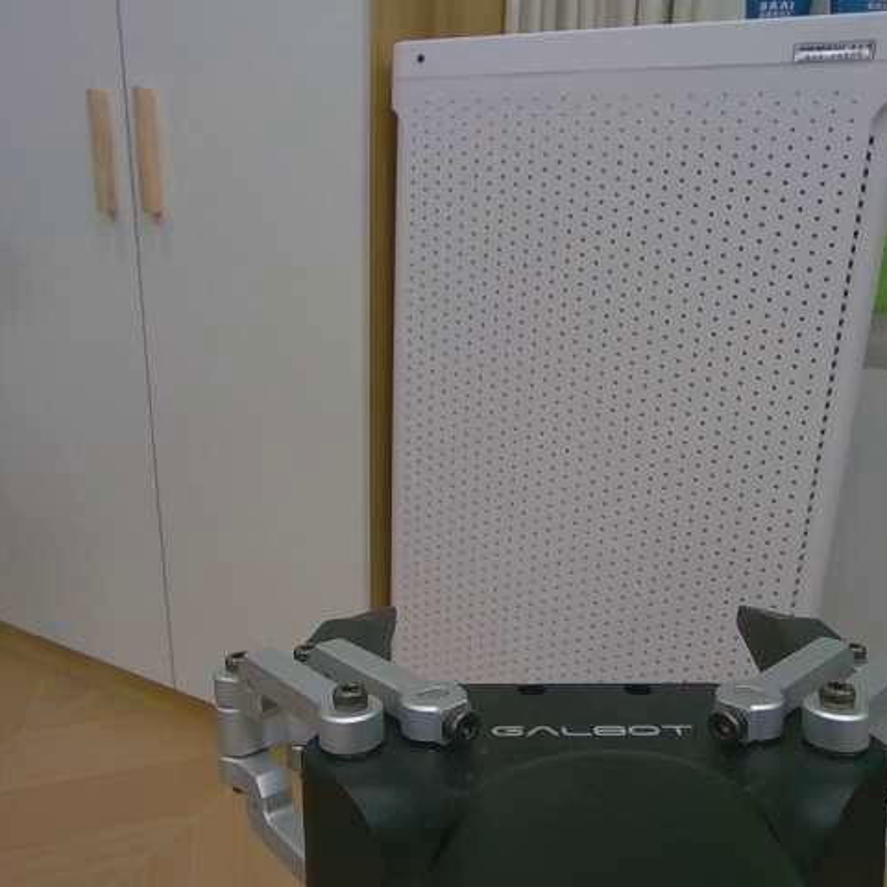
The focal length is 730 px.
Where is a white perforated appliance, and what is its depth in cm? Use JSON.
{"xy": [645, 211], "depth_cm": 76.4}
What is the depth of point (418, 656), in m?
1.03
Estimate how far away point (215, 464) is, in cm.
108.6
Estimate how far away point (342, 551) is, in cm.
102.6
